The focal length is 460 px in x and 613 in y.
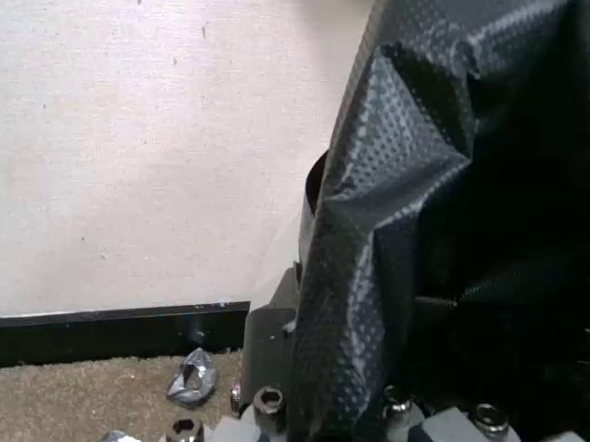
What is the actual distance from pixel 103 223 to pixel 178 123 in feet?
0.38

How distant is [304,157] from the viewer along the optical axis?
47.3cm

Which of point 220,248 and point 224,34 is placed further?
point 220,248

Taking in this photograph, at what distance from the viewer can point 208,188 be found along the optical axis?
0.47 metres

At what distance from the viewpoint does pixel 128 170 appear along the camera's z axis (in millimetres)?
442

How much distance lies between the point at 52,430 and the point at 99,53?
0.30 meters

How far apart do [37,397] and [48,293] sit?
0.299 ft

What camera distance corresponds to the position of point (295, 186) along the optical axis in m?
0.49

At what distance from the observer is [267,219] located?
19.71 inches

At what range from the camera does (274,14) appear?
15.81 inches

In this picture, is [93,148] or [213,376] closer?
[93,148]

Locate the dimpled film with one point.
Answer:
[388, 200]

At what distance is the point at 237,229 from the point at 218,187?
47mm

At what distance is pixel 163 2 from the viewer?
37.9cm

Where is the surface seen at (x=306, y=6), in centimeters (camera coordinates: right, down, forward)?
(0.9, -13.8, 40.4)

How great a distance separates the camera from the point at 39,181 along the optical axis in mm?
430

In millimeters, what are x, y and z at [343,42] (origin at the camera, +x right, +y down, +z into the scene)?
(44, -121, 425)
